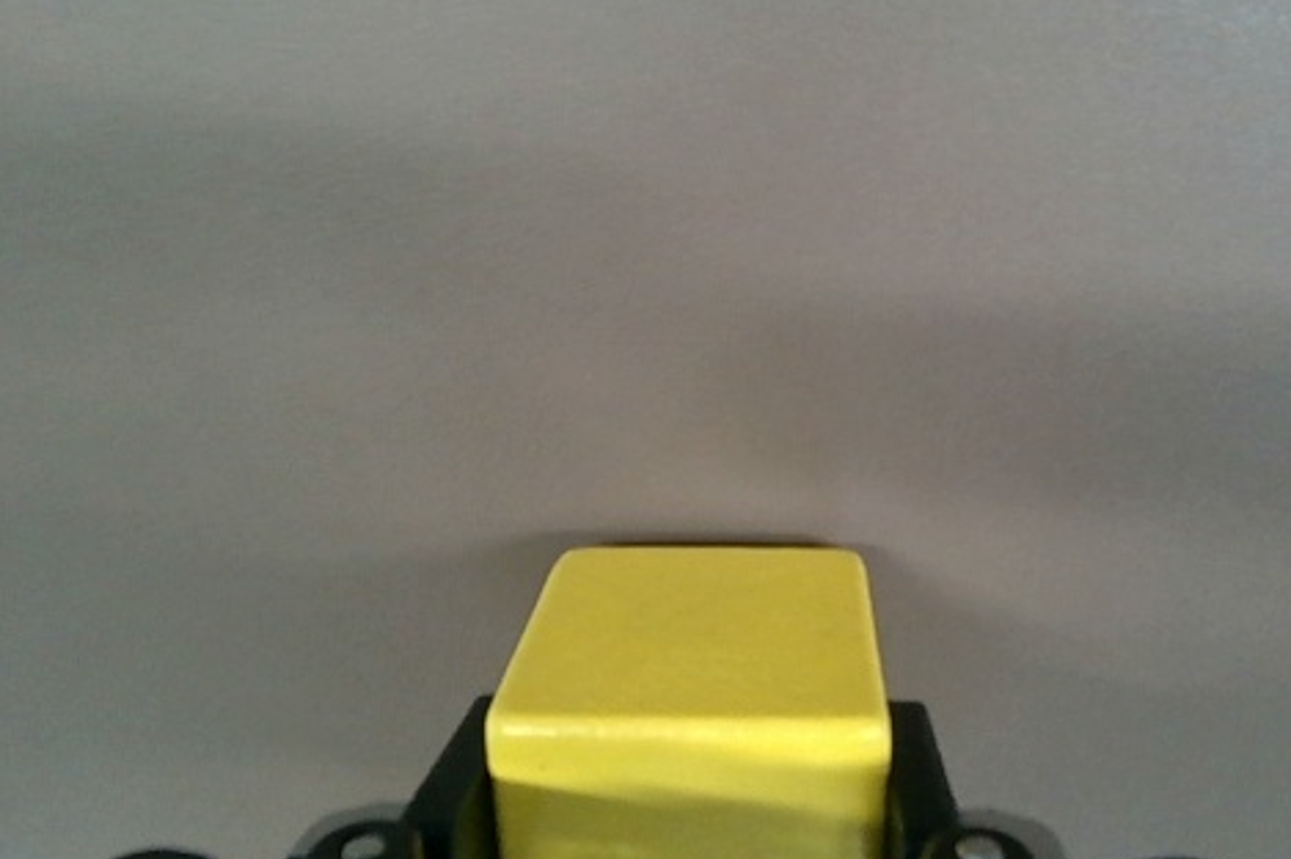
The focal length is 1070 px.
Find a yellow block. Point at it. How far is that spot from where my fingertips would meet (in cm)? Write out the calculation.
Where the fingertips would meet: at (707, 761), depth ≈ 16.4 cm
Yellow block: at (689, 714), depth ≈ 13.3 cm
Ahead = object depth - fingertip depth = 13.3 - 16.4 = -3.1 cm
Right of the fingertips ≈ 0.0 cm
Down from the fingertips ≈ -1.7 cm
Total distance = √(ahead² + right² + down²) = √((-3.1)² + 0.0² + (-1.7)²) = 3.5 cm
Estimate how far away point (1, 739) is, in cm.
20.2
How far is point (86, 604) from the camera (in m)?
0.193
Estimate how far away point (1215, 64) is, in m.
0.165
